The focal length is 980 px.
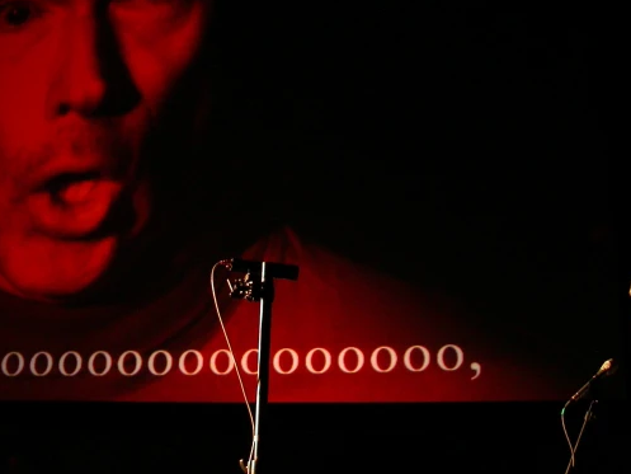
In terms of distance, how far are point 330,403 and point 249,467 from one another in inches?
36.6

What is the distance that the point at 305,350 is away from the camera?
12.1 ft

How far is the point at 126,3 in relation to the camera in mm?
3910

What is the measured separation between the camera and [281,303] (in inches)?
148

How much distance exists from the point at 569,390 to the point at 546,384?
82mm

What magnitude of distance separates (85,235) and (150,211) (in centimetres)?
27

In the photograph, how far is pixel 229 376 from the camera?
369cm

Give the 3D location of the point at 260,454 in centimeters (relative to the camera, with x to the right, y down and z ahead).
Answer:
(-15, 60, 275)

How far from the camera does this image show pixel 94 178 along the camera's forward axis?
152 inches

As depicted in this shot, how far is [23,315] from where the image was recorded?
151 inches

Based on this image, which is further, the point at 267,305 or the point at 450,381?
the point at 450,381

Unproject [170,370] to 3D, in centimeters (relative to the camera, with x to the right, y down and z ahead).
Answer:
(-54, 50, 372)

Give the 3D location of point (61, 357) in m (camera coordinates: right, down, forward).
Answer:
(-0.97, 0.46, 3.78)

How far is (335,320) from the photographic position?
12.1 ft

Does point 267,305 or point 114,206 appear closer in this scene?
point 267,305

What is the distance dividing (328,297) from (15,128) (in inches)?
56.2

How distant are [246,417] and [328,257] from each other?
0.67 meters

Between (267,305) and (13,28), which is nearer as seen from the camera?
(267,305)

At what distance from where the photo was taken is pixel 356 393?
3625 millimetres

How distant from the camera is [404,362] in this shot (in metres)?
3.61

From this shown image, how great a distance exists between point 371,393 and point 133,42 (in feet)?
5.45
